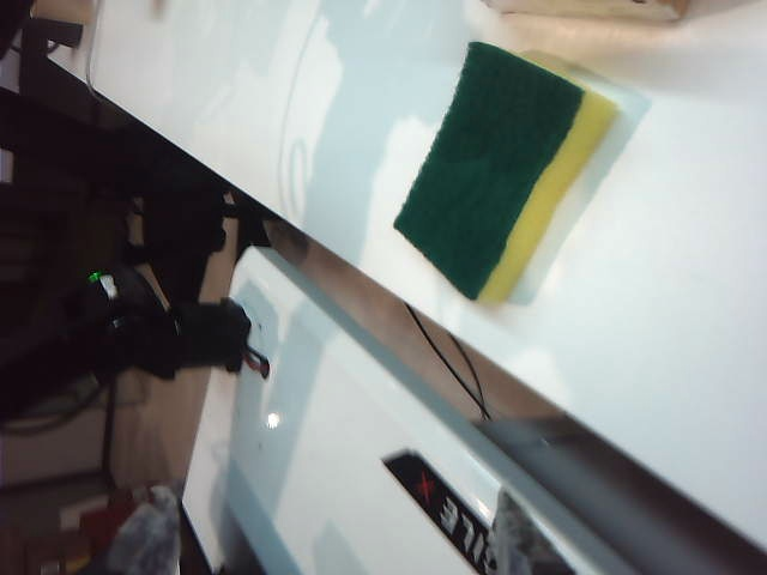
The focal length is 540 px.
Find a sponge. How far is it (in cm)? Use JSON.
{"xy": [520, 131], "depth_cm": 23.5}
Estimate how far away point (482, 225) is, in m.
0.251
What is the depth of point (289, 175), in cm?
44.8
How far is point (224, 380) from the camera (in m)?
0.543
